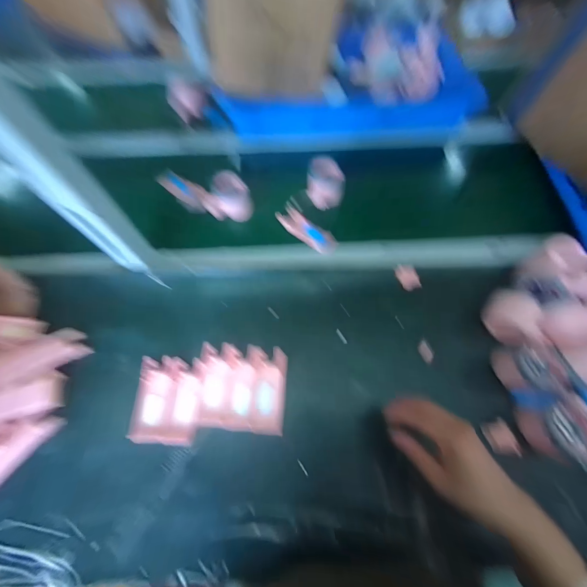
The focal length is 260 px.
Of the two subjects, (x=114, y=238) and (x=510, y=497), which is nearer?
(x=510, y=497)

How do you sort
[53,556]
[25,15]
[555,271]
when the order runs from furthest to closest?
[25,15]
[555,271]
[53,556]

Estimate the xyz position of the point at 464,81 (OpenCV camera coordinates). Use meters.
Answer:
(0.448, -0.554, 0.668)

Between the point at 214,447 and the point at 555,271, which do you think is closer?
the point at 214,447

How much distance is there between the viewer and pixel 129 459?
327mm

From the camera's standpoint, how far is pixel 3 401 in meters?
0.356

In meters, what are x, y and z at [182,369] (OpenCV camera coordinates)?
(-0.164, 0.112, 0.378)

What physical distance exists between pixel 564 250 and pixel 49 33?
125.2 centimetres

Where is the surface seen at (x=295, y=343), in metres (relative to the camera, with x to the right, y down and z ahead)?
(0.003, 0.081, 0.410)

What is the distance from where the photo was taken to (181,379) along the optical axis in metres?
0.372

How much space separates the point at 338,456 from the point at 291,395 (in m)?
0.098

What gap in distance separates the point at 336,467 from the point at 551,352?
323 millimetres

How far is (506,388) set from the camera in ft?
1.159

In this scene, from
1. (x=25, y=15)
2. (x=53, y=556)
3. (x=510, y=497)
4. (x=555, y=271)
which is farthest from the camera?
(x=25, y=15)

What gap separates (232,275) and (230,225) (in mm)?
164

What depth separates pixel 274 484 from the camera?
0.326 metres

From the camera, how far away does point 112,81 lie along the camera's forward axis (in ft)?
2.559

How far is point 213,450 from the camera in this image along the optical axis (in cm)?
33.6

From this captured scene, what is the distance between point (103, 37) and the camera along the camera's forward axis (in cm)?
72.5

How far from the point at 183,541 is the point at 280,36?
798mm

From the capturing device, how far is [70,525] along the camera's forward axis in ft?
0.997

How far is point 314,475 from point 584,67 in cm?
77.4

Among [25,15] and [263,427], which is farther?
[25,15]
